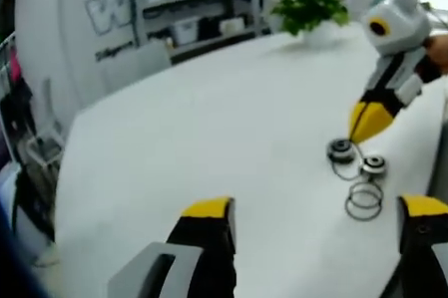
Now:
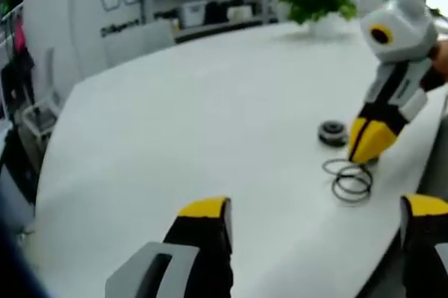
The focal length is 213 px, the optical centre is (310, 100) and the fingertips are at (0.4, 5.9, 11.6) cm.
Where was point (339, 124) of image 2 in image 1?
[345, 141]
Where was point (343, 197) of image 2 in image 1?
[356, 215]
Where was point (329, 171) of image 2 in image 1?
[340, 190]
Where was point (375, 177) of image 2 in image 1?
[385, 189]
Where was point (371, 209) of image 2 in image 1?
[383, 224]
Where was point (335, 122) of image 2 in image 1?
[343, 139]
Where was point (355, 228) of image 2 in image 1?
[368, 243]
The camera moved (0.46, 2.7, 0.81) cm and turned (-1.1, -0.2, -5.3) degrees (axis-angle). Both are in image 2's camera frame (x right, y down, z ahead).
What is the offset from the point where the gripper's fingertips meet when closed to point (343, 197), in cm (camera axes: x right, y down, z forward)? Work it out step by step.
In image 1: (356, 215)
Lens distortion: too large to triangulate
Estimated depth ≈ 21.5 cm
Right of the camera ≈ 3.6 cm
Down from the camera ≈ 10.7 cm
From the fingertips = (right, down, depth) − fingertips = (3.6, 10.7, 21.5) − (0.4, 5.9, 11.6) = (3.2, 4.8, 9.9) cm
If I closed now, would that point be between the fingertips? no
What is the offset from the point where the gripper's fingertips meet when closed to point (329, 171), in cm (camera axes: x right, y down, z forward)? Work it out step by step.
In image 1: (340, 190)
Lens distortion: too large to triangulate
Estimated depth ≈ 24.0 cm
Right of the camera ≈ 2.2 cm
Down from the camera ≈ 8.4 cm
From the fingertips = (right, down, depth) − fingertips = (2.2, 8.4, 24.0) − (0.4, 5.9, 11.6) = (1.8, 2.5, 12.4) cm
If I closed now, would that point be between the fingertips? no
